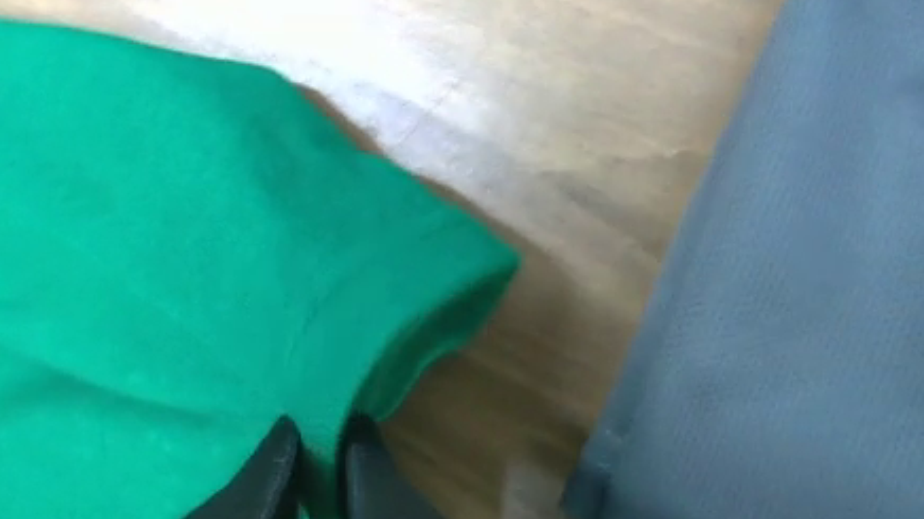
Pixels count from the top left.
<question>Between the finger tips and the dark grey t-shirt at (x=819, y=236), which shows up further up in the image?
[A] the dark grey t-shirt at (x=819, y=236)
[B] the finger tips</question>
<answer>[A] the dark grey t-shirt at (x=819, y=236)</answer>
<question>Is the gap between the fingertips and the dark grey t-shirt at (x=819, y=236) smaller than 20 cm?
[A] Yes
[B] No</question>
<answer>[A] Yes</answer>
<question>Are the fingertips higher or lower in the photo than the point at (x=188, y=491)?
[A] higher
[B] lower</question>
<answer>[A] higher</answer>
